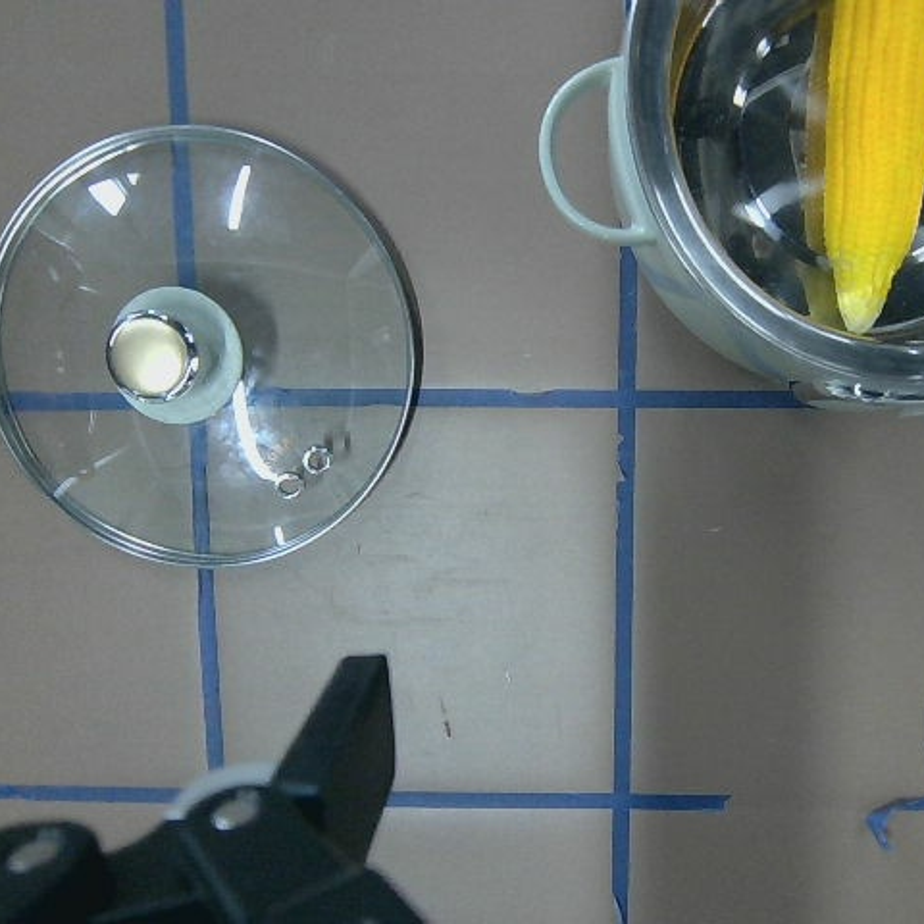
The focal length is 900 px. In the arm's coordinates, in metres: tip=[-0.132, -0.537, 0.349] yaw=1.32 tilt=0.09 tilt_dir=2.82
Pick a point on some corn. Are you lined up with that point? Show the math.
Corn: at (890, 43)
Going straight down, the gripper lands at: (627, 462)
Gap right in the picture ≈ 0.112 m
Gap up in the picture ≈ 0.186 m
Picture right, in the arm's axes = (cos(yaw), sin(yaw)) = (cos(1.32), sin(1.32)) = (0.248, 0.969)
Picture up, in the arm's axes = (-sin(yaw), cos(yaw)) = (-0.969, 0.248)
Move = gap right * picture right + gap up * picture up = 0.112 * (0.248, 0.969) + 0.186 * (-0.969, 0.248) = (-0.152, 0.155) m
Target = tip + move = (-0.132, -0.537) + (-0.152, 0.155) = (-0.284, -0.382) m
Distance to move = sqrt((-0.152)^2 + 0.155^2) = 0.217 m
Lined up (within 0.02 m)? 0.217 >= 0.02, so no
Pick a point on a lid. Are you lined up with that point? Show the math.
Lid: at (201, 316)
Going straight down, the gripper lands at: (627, 462)
Gap right in the picture ≈ -0.208 m
Gap up in the picture ≈ 0.080 m
Picture right, in the arm's axes = (cos(yaw), sin(yaw)) = (cos(1.32), sin(1.32)) = (0.248, 0.969)
Picture up, in the arm's axes = (-sin(yaw), cos(yaw)) = (-0.969, 0.248)
Move = gap right * picture right + gap up * picture up = -0.208 * (0.248, 0.969) + 0.080 * (-0.969, 0.248) = (-0.129, -0.182) m
Target = tip + move = (-0.132, -0.537) + (-0.129, -0.182) = (-0.261, -0.719) m
Distance to move = sqrt((-0.129)^2 + (-0.182)^2) = 0.223 m
Lined up (within 0.02 m)? 0.223 >= 0.02, so no
